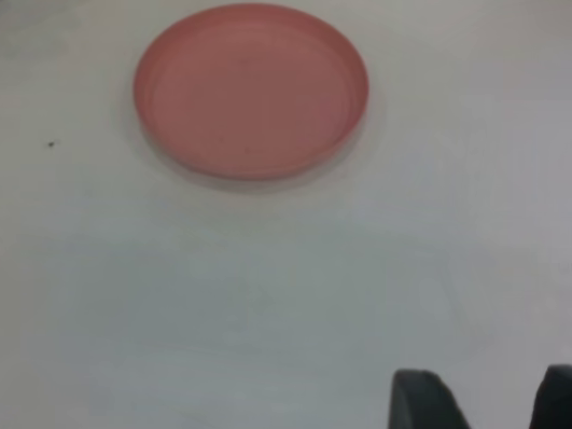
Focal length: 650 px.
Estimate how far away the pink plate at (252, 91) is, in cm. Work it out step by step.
Real size ≈ 20.3 cm
Opposite edges: (135, 92), (367, 92)
Size in pixels = 367 - 135 = 232 px
Depth = focal length · real size / size in pixels = 650 · 20.3 / 232 = 56.9 cm
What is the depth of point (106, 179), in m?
0.55
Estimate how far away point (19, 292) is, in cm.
49.4
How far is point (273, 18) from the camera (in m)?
0.63
